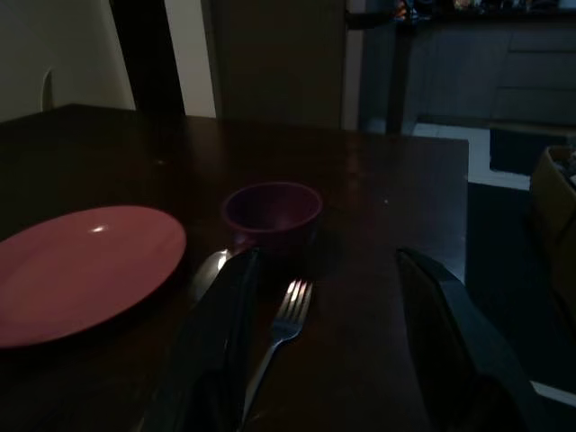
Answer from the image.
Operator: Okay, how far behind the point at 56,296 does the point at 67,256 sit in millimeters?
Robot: ~50 millimeters
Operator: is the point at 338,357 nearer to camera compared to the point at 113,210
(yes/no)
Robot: yes
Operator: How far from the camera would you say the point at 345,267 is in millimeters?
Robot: ~344 millimeters
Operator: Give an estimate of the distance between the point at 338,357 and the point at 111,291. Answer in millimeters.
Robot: ~208 millimeters
